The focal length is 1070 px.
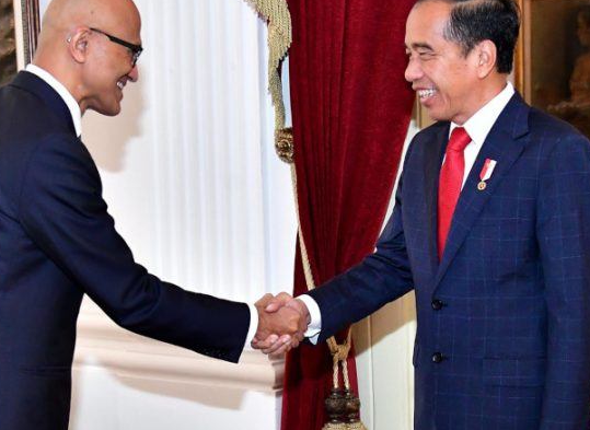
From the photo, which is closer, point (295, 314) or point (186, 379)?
point (295, 314)

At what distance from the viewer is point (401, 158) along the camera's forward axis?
141 inches

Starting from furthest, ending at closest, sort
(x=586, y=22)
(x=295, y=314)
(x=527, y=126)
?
(x=586, y=22) > (x=295, y=314) > (x=527, y=126)

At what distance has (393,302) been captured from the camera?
376 cm

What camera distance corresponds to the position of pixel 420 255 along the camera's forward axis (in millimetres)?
2753

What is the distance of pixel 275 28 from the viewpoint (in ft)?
11.8

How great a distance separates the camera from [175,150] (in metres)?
4.01

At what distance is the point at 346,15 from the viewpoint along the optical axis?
355 centimetres

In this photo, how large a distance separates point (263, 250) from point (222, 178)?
0.30 m

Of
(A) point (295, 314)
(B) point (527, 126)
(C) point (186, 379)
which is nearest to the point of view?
(B) point (527, 126)

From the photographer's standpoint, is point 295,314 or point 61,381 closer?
point 61,381

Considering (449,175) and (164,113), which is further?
(164,113)

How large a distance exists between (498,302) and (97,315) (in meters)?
2.11

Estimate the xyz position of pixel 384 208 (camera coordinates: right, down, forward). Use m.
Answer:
(0.30, -0.02, 3.57)

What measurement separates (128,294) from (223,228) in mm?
1234

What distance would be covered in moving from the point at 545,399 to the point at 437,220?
21.2 inches

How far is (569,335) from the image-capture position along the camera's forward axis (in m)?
2.45

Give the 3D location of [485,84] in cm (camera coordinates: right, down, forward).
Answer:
(48, -33, 271)

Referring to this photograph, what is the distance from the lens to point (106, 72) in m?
2.76

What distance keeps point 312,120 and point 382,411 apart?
106 cm

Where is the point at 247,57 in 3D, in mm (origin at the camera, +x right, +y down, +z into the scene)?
(-168, -564, 3823)

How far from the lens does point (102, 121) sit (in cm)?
422

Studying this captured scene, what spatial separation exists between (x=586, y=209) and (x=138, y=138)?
6.93 ft
